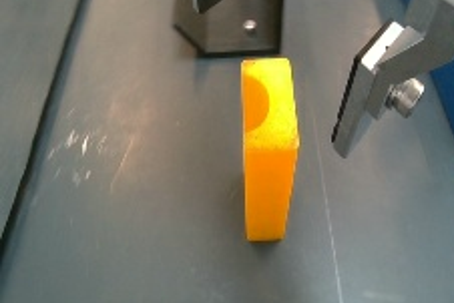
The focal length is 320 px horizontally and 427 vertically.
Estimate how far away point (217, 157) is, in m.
0.28
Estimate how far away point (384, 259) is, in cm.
23.5
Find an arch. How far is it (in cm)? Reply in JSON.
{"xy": [268, 147], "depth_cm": 16.1}
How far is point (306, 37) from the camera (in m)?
0.34
